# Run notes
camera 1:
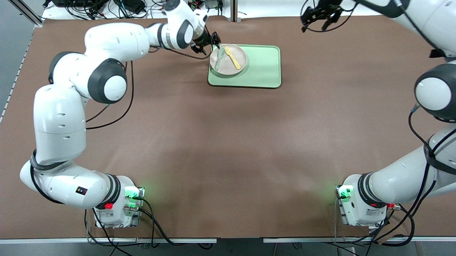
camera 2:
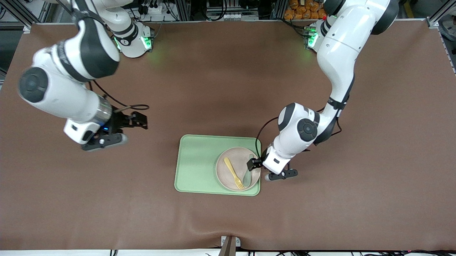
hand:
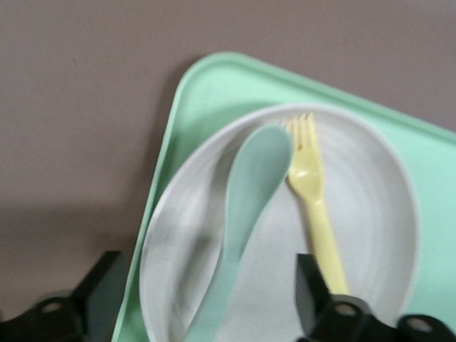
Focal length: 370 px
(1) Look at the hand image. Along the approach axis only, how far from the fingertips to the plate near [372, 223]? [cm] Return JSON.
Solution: {"value_cm": 11.0}
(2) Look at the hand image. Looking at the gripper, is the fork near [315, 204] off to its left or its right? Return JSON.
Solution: {"value": "right"}
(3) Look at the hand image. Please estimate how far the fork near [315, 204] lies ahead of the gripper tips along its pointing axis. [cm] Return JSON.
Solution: {"value_cm": 8.8}
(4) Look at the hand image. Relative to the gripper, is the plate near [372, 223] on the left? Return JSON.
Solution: {"value": false}
